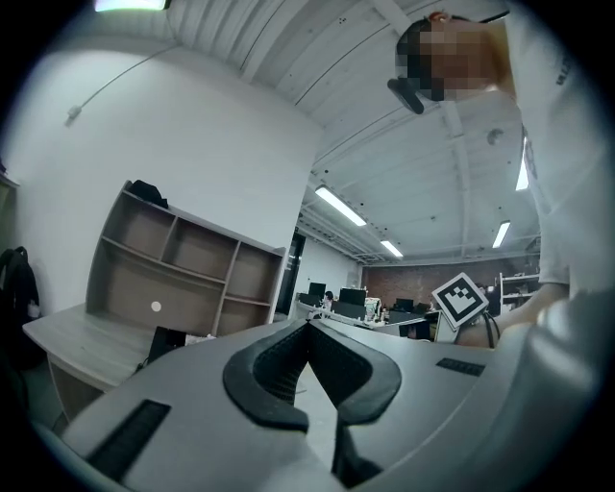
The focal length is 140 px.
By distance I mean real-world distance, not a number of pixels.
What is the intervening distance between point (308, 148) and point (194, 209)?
3.752ft

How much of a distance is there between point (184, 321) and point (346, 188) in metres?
2.686

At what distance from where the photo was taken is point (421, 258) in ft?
13.438

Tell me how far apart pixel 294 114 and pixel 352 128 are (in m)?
0.696

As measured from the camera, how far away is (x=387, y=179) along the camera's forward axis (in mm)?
1967

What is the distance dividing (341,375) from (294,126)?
5.422 ft

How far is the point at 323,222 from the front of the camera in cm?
342.4

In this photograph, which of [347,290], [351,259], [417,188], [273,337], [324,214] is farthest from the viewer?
[351,259]

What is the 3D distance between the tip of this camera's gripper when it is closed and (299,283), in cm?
415.2

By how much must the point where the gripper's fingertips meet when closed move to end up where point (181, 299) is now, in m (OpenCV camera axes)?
(-0.641, 0.215, 0.452)

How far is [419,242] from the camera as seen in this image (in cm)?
348.0

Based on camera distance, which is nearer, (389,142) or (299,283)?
(389,142)

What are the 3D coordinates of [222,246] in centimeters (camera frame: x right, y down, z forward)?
(-47.0, 0.4, 73.1)

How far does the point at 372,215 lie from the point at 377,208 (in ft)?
0.986

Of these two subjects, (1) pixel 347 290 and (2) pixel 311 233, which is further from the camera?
(2) pixel 311 233

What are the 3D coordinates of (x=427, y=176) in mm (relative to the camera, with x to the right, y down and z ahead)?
(1770, -1031, 1651)

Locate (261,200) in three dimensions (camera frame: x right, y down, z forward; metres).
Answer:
(-0.298, -0.297, 0.895)

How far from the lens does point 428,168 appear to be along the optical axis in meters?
1.531

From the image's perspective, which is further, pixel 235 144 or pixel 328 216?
pixel 328 216

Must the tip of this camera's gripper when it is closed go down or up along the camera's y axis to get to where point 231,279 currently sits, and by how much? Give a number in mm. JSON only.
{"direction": "down", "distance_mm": 133}

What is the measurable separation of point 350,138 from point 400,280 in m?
4.663

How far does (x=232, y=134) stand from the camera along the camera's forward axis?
781mm

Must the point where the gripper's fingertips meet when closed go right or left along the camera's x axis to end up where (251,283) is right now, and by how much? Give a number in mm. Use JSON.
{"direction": "left", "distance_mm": 342}

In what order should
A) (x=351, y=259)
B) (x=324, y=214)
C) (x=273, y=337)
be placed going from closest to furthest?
(x=273, y=337), (x=324, y=214), (x=351, y=259)

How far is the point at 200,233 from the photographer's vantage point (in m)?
0.662

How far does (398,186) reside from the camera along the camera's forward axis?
2.038 metres

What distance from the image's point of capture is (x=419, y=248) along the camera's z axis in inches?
149.22
